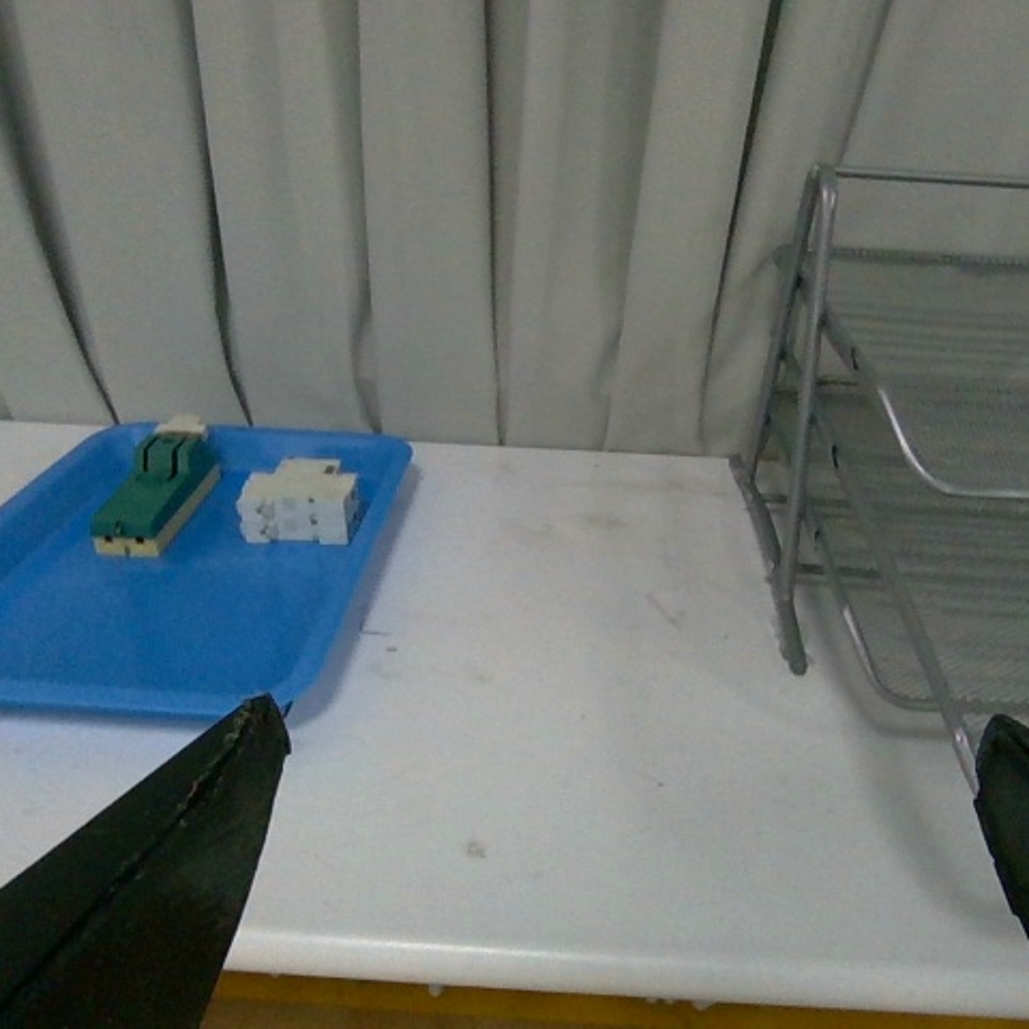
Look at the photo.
Q1. Is the breadth of the green-and-cream strip smaller than 90 mm?
A1. yes

Q2. For a two-finger grasp, how wide is the white block (millimetres)? Leave out the unit.
A2. 82

Q3. If I drew a straight line from the white block near (x=299, y=506) to the green-and-cream strip near (x=153, y=494), how long would it be (millimetres)? Leave out the unit.
A3. 110

Q4. The white block — depth (millimetres)? Leave out the unit.
A4. 592

Q5. I'm trying to tell which is farther from the camera, the glossy blue tray or the green-and-cream strip.
A5. green-and-cream strip

